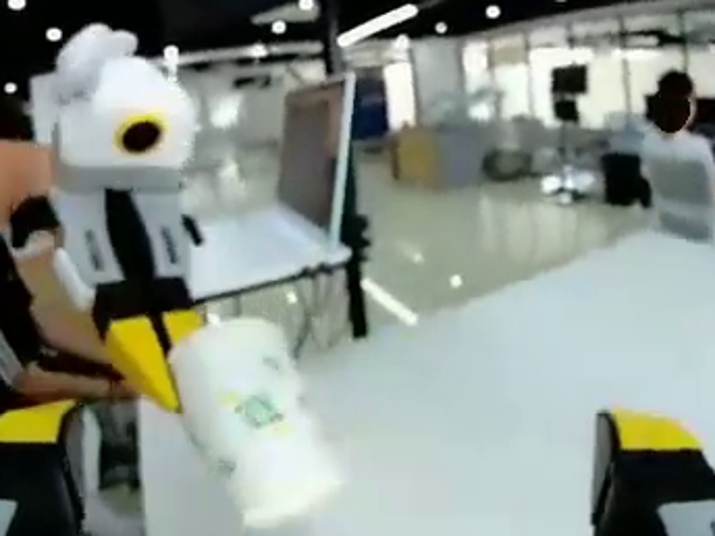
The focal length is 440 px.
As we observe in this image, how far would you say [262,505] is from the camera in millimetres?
164

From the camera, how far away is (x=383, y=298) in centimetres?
281.4

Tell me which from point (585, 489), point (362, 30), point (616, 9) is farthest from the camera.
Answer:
point (362, 30)

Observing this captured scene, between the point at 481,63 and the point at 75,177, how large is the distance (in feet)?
18.690

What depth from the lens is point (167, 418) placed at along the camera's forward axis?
51.2cm

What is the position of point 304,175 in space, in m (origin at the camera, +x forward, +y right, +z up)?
(0.706, -0.086, 0.151)

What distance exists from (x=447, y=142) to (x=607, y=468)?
200.74 inches

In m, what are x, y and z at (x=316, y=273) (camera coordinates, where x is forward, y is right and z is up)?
(0.582, -0.053, -0.007)

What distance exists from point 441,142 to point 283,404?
196.66 inches

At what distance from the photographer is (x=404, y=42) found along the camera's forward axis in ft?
17.006

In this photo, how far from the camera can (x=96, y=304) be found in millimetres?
189

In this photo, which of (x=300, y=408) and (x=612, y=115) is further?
(x=612, y=115)

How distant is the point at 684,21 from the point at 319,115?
18.043 feet

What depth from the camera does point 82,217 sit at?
0.203 meters

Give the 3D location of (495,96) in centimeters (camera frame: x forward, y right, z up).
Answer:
(486.9, 170.5, 203.7)

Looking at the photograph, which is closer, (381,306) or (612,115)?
(381,306)

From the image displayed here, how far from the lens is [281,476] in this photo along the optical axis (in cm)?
16.6

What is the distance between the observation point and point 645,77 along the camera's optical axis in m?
4.044

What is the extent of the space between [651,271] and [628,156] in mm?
3646

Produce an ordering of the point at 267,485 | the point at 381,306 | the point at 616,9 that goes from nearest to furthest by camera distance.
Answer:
the point at 267,485 → the point at 381,306 → the point at 616,9

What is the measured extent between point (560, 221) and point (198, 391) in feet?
13.504

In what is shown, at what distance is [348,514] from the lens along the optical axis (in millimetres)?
369
